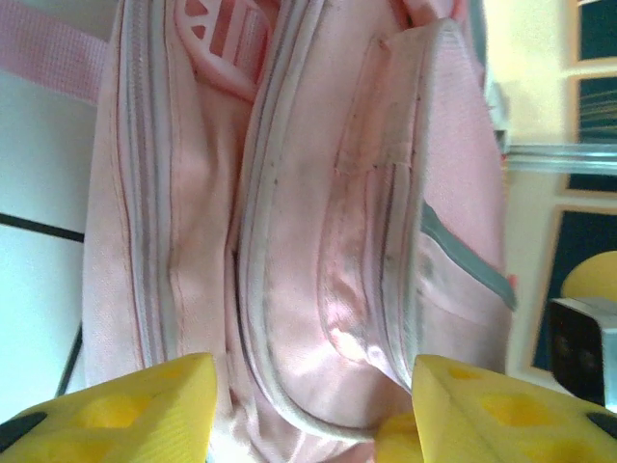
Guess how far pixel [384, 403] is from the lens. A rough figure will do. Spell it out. seventeen centimetres
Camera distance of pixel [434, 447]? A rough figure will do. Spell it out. eight centimetres
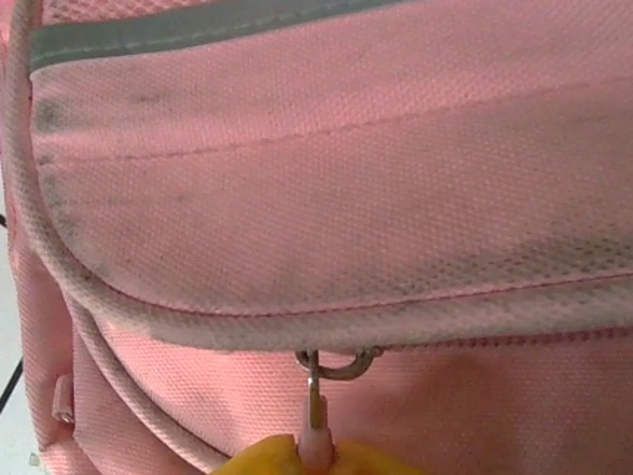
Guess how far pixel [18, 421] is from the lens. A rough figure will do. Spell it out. twenty-three centimetres
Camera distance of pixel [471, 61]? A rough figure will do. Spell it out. twelve centimetres
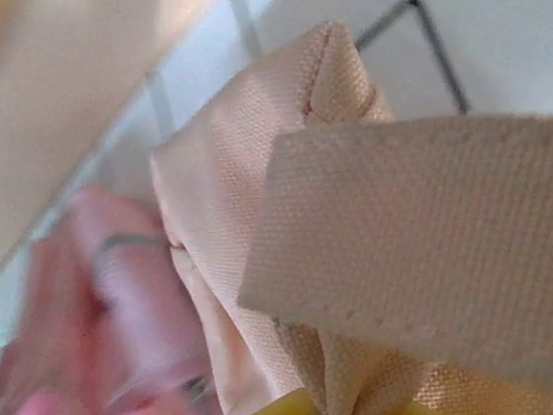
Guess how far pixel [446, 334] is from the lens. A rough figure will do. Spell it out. six centimetres
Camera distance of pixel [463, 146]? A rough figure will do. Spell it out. six centimetres
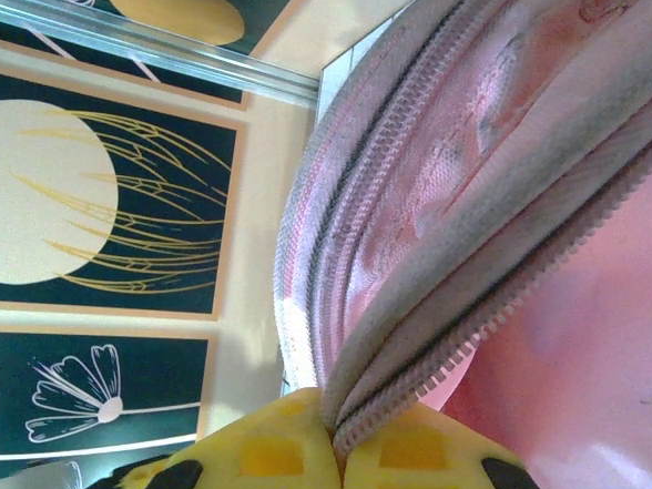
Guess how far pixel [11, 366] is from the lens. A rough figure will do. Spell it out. sixty-one centimetres
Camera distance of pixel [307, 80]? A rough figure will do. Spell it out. seventy-four centimetres
